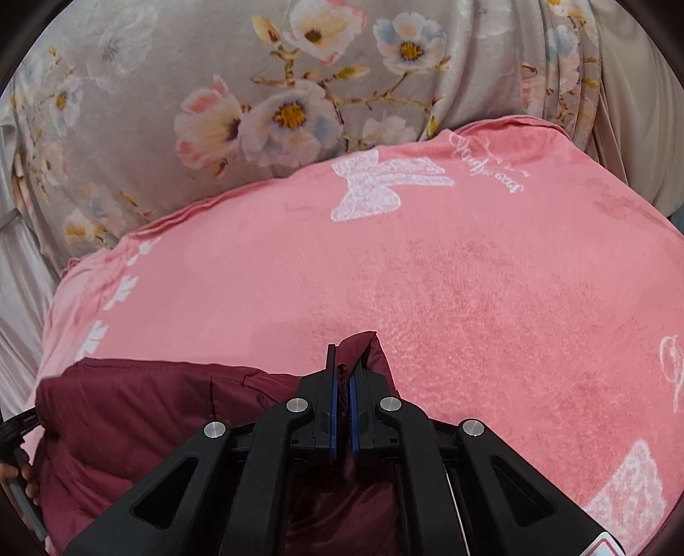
- nearer the camera? the spot at pixel (279, 413) or the spot at pixel (384, 205)
- That would be the spot at pixel (279, 413).
- depth of the spot at pixel (553, 326)
- Somewhere near 154 mm.
- In the actual world, the spot at pixel (503, 361) is how far from the spot at pixel (246, 285)?
- That's roughly 260 mm.
- For this image, determine the depth of the spot at pixel (503, 361).
- I'd say 150 mm.
- Is the spot at pixel (246, 285) in front of the spot at pixel (314, 73), as seen from the camera?
- yes
- Could you tell me how far apart the spot at pixel (314, 73) and the spot at pixel (234, 133) really are?
- They're about 207 mm apart.
